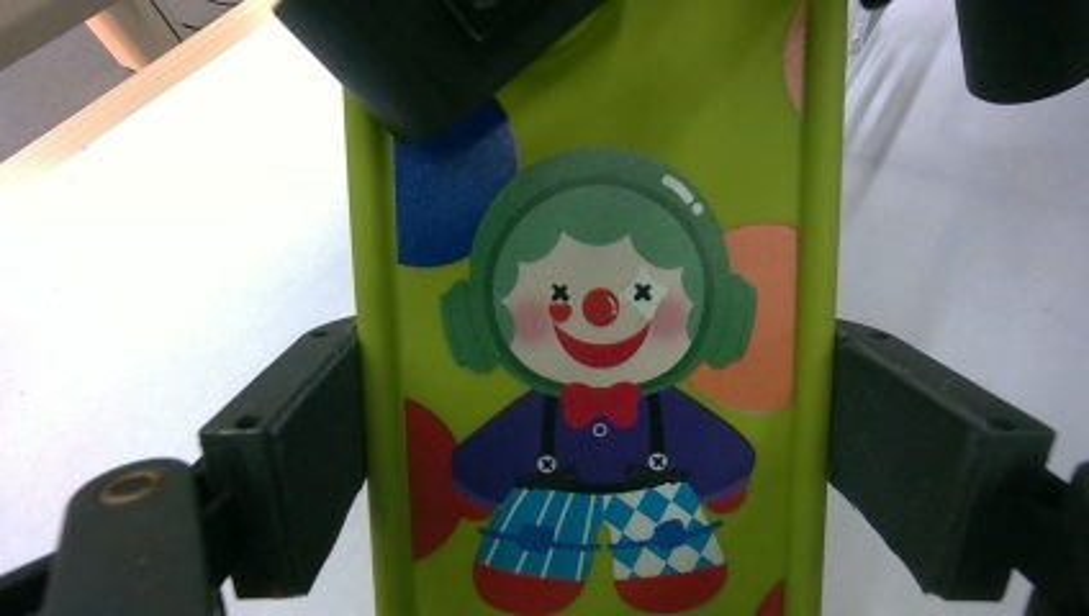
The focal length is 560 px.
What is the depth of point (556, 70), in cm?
7.5
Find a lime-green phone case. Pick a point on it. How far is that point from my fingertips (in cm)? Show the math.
Where the fingertips would meet: pixel (592, 345), depth: about 11.4 cm
Lime-green phone case: pixel (594, 237), depth: about 7.8 cm
Ahead = object depth - fingertip depth = 7.8 - 11.4 = -3.6 cm
Right of the fingertips: about -0.3 cm
Down from the fingertips: about -1.7 cm
Straight-line distance = sqrt(ahead^2 + right^2 + down^2) = sqrt((-3.6)^2 + (-0.3)^2 + (-1.7)^2) = 4.0 cm
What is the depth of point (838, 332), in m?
0.08
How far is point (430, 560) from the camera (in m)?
0.09
